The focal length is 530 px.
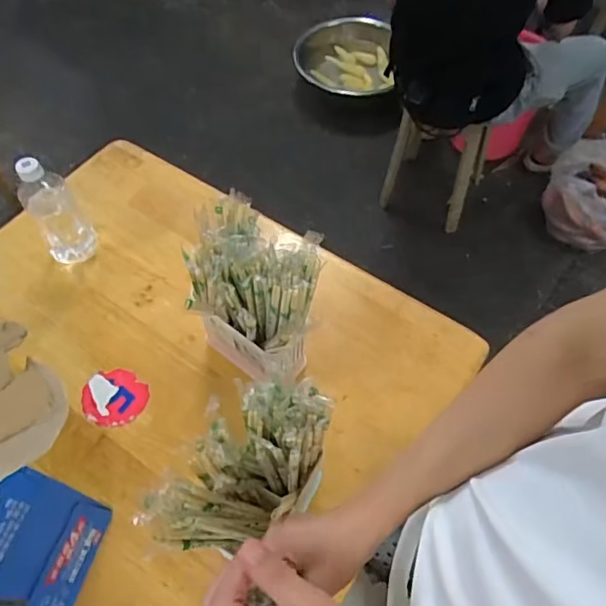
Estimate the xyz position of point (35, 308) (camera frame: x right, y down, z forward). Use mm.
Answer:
(-410, 9, 816)

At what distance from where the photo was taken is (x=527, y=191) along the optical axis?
6.011 feet

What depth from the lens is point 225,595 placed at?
34.7 cm

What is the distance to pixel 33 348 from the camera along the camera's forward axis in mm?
766

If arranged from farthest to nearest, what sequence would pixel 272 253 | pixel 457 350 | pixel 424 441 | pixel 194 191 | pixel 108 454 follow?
pixel 194 191, pixel 457 350, pixel 108 454, pixel 272 253, pixel 424 441

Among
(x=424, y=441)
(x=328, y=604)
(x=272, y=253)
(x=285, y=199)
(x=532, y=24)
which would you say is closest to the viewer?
(x=328, y=604)

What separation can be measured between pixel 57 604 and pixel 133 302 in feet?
1.344

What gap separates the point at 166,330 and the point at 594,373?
576mm

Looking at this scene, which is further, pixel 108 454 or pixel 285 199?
pixel 285 199

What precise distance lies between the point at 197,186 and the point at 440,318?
0.461 meters

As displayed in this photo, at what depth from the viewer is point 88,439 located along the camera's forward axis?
27.69 inches

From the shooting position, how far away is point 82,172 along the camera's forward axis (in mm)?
945

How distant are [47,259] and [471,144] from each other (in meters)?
1.104

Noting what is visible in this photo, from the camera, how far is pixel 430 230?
1786 mm

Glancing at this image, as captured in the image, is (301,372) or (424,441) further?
(301,372)

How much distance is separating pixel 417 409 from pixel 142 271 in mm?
473

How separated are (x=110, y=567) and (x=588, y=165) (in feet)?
5.824

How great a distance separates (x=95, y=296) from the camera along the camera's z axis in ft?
2.698

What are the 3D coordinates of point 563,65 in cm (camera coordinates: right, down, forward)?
(66.5, -60.5, 136.5)

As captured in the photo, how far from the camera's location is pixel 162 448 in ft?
2.292

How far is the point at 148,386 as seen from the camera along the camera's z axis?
0.741m

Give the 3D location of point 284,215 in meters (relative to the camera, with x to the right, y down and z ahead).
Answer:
(-0.059, -0.281, 1.717)
